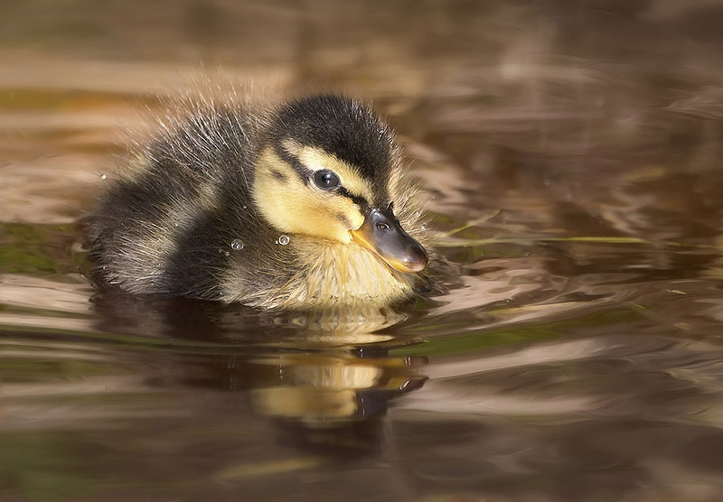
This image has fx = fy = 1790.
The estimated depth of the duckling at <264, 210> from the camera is 348 millimeters.
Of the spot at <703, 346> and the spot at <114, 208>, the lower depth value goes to the spot at <703, 346>.
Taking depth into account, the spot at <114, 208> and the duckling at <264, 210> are 33 millimeters apart.
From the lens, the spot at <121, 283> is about 348 millimeters away.
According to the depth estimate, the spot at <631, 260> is 360 millimeters from the camera.
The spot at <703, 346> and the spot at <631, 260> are 56 millimeters apart.
